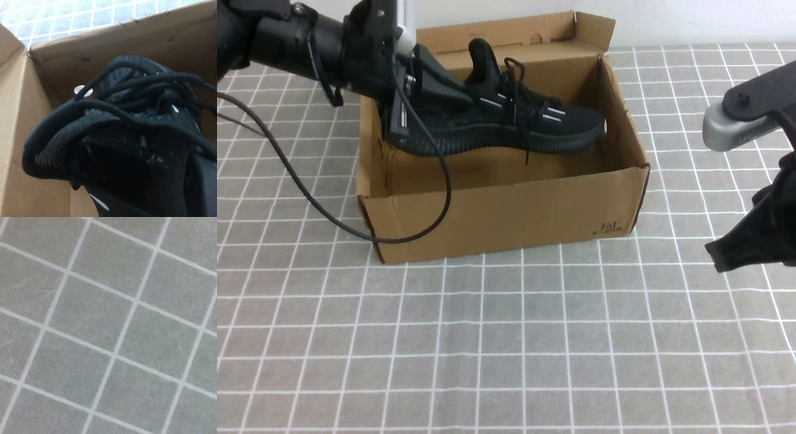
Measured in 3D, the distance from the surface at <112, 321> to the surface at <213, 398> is 85 millimeters.
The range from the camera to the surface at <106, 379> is 328 millimeters.
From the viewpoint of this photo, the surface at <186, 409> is 331 millimeters away.
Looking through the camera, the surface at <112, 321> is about 335 millimeters away.
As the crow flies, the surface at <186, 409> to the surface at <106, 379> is 58 millimeters.
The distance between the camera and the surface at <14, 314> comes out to 329 millimeters.
